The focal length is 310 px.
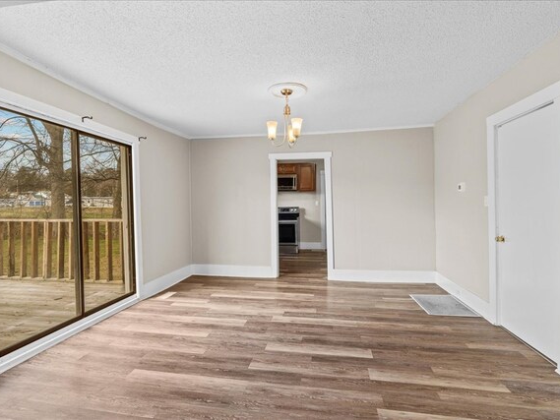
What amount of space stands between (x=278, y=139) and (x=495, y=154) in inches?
122

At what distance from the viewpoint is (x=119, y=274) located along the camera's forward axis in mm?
3824

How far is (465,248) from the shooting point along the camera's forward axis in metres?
3.74

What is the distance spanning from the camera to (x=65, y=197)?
2960 mm

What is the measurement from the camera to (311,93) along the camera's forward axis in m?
3.30

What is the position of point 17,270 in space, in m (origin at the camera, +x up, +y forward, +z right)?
(-0.51, 2.60, -2.23)

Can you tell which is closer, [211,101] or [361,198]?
[211,101]

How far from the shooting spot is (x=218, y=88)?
10.1ft

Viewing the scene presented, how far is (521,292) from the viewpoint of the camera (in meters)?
2.73

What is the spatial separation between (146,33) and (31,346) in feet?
8.59

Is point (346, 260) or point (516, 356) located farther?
point (346, 260)

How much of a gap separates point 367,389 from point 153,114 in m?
3.81

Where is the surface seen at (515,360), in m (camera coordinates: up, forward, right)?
(-1.15, 2.41, 1.80)

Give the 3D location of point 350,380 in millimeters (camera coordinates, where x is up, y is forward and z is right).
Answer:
(-1178, 2161, 489)

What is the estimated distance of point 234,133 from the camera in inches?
201

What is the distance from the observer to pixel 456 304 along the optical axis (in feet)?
12.3

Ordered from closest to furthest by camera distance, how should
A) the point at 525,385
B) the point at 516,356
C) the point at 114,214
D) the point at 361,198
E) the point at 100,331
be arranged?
the point at 525,385 < the point at 516,356 < the point at 100,331 < the point at 114,214 < the point at 361,198

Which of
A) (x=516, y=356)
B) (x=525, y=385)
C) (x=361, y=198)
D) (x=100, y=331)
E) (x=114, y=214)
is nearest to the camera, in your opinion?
(x=525, y=385)

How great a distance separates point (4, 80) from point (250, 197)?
11.3ft

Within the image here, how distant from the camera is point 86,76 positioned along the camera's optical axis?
278 cm

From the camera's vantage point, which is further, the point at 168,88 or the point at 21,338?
the point at 168,88

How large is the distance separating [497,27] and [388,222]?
3.14 m

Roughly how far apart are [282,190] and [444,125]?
4.51 meters
